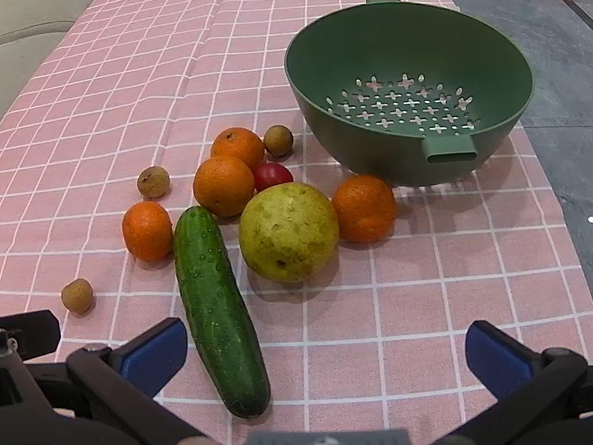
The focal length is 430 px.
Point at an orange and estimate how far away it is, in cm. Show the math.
Location: (364, 208)
Edge pixels: (357, 175), (373, 243)
Size in pixels = sqrt((373 - 357)^2 + (243 - 175)^2) = 70 px
Physical size: about 4.7 cm
Depth = focal length * physical size / size in pixels = 430 * 4.7 / 70 = 28.9 cm
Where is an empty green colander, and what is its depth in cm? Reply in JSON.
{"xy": [409, 62], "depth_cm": 40.7}
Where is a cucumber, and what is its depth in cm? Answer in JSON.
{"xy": [218, 311], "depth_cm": 24.7}
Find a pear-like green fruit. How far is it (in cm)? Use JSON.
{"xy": [289, 231], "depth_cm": 25.1}
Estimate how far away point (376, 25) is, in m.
0.384
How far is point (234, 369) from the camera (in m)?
0.228
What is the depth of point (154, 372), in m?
0.107
